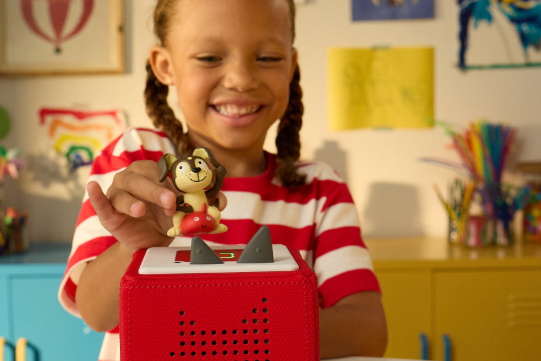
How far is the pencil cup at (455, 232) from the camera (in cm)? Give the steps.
Opposite edges: (455, 221), (453, 243)
Real size: about 6.1 cm
Apparent size = sqrt((455 - 453)^2 + (243 - 221)^2) = 22 px
Focal length: about 670 px
Distance = focal length * real size / apparent size = 670 * 6.1 / 22 = 185.8 cm
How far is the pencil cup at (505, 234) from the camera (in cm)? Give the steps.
Opposite edges: (499, 219), (499, 246)
Real size: about 7.0 cm
Apparent size = 246 - 219 = 27 px
Distance = focal length * real size / apparent size = 670 * 7.0 / 27 = 173.7 cm
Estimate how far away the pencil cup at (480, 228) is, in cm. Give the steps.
Opposite edges: (480, 214), (480, 247)
Real size: about 8.6 cm
Apparent size = 247 - 214 = 33 px
Distance = focal length * real size / apparent size = 670 * 8.6 / 33 = 174.6 cm
